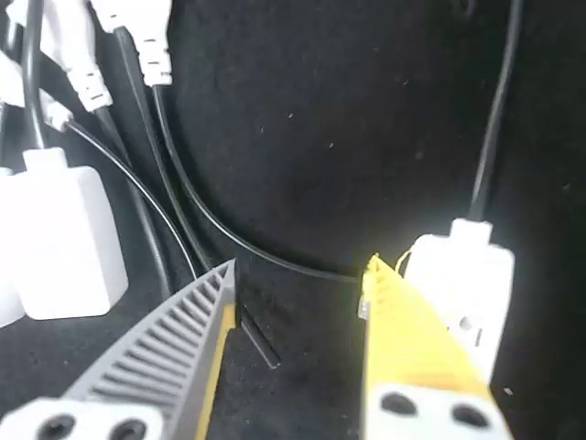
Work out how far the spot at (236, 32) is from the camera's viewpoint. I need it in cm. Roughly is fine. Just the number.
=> 15
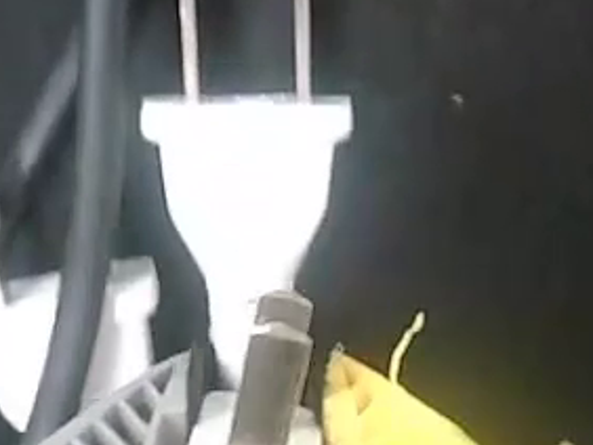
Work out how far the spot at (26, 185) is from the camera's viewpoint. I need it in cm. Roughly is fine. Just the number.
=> 11
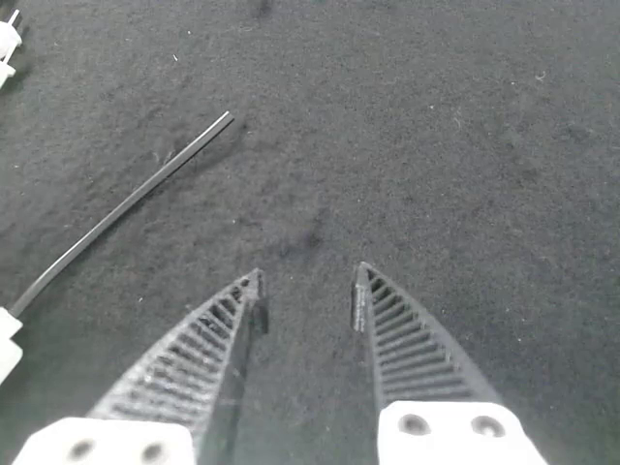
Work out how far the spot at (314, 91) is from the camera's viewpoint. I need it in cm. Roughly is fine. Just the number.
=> 23
